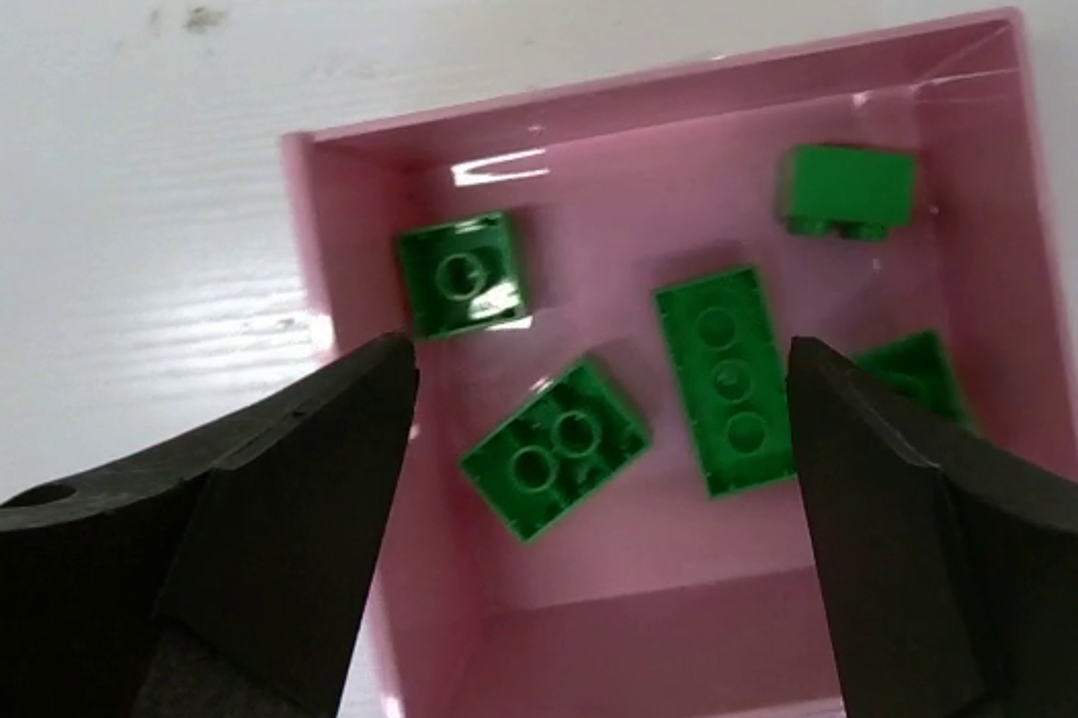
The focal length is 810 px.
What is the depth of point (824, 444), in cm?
11.9
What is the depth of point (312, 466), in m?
0.104
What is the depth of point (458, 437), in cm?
24.8
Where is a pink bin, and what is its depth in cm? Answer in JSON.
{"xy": [658, 622], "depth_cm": 23.2}
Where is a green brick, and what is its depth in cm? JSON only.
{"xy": [722, 345], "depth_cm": 23.1}
